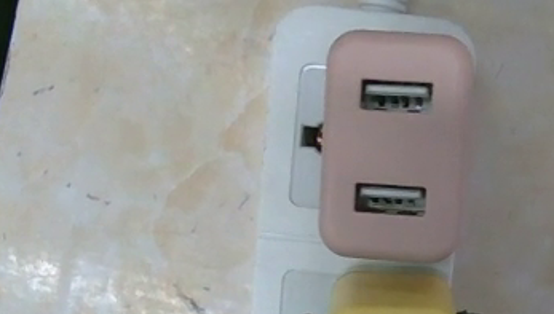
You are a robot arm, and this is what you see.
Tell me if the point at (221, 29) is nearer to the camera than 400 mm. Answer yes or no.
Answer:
yes
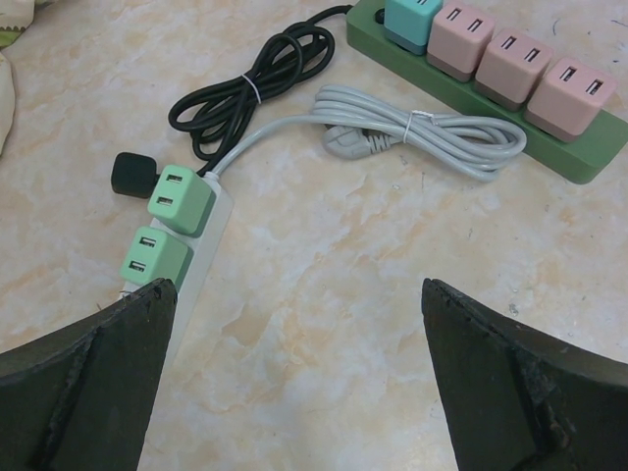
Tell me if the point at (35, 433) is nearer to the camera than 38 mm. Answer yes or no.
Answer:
no
